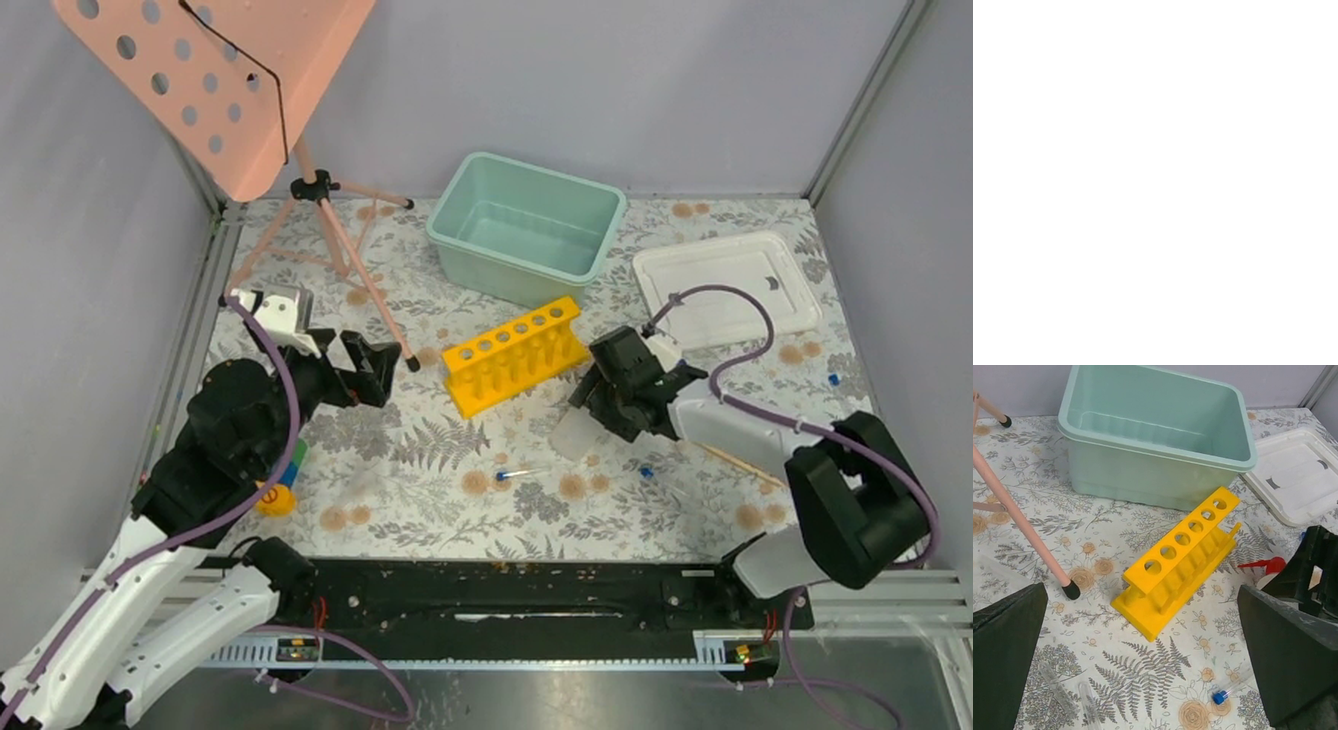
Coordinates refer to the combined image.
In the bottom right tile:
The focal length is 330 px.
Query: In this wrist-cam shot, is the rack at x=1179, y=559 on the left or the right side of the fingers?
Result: right
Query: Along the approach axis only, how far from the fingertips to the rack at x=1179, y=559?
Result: ~180 millimetres
